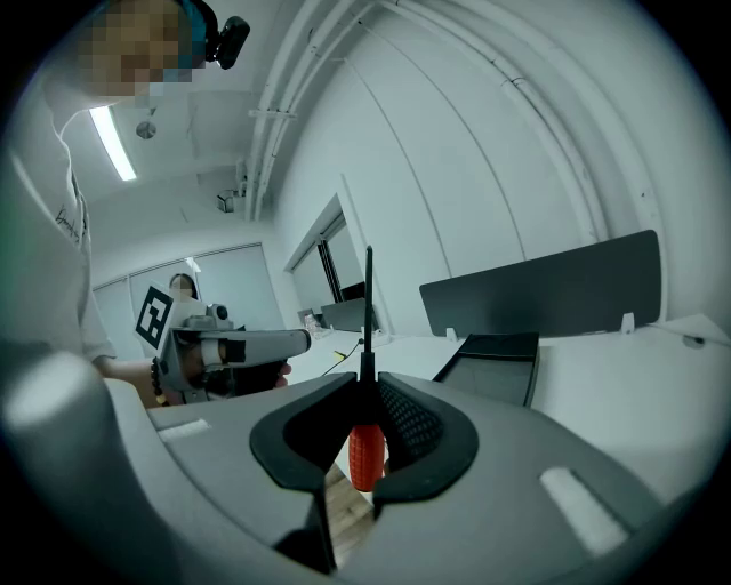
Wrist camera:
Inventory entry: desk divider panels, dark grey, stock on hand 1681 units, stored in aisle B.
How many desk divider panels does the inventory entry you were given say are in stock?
The entry says there are 1681 units in stock.
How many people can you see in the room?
I can see two people.
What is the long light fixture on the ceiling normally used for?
Lighting the room.
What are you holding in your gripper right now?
I'm holding a screwdriver with a red handle and a thin dark shaft.
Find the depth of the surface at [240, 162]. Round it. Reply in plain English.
Approximately 1.7 metres.
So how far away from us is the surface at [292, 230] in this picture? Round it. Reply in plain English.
Its depth is about 2.1 metres.
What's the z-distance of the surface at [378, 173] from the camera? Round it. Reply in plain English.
Looks like 0.9 metres.
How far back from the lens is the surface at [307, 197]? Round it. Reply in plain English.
The camera is 1.6 metres from the surface at [307, 197].
